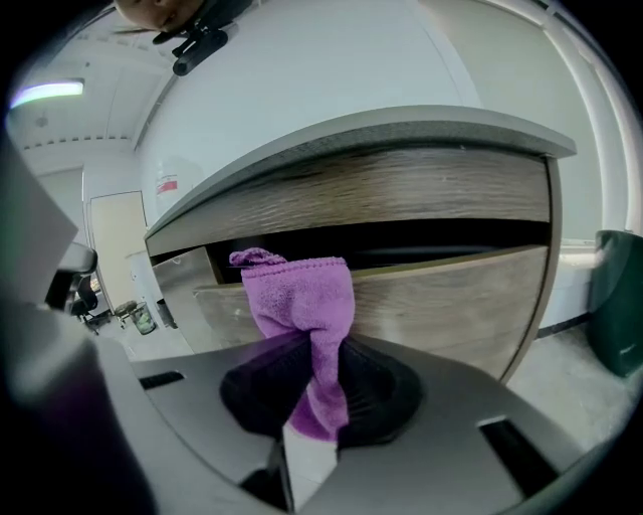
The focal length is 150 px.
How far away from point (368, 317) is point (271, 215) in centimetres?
11.4

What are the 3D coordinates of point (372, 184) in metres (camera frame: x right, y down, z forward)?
(0.033, -0.050, 0.095)

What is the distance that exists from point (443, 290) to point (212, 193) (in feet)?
0.755

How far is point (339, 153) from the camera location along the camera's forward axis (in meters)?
0.093

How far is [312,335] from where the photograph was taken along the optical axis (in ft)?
0.304

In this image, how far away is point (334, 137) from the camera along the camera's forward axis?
3.19 inches

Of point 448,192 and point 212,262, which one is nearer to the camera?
point 448,192

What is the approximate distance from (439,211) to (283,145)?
116 millimetres

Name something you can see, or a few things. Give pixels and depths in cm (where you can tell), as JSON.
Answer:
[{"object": "green bin", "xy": [614, 302]}, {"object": "cloth", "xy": [300, 322], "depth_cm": 9.5}]

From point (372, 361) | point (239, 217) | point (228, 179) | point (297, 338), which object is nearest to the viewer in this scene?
point (372, 361)

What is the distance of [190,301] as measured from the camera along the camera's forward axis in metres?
0.251

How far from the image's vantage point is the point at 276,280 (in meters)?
0.099

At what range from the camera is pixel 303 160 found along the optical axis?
0.329 feet

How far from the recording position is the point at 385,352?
0.066 meters

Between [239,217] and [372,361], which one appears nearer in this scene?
[372,361]

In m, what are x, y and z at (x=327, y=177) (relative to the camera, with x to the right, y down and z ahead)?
(0.003, -0.058, 0.102)

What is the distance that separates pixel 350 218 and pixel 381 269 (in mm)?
42

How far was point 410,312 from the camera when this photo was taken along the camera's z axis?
9.6 centimetres
